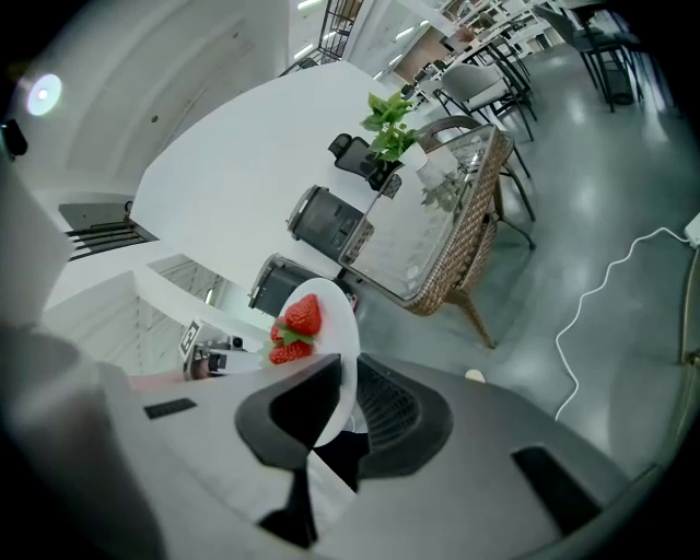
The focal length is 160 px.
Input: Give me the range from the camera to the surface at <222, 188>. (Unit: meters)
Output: approximately 1.676 m
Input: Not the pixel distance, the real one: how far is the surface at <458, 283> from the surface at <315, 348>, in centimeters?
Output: approximately 61.0 cm
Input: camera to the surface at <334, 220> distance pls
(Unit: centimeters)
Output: approximately 155.7 cm
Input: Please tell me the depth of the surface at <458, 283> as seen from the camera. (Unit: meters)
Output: approximately 0.556 m
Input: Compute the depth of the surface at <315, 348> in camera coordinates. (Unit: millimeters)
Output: approximately 133 mm
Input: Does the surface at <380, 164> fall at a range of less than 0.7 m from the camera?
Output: no
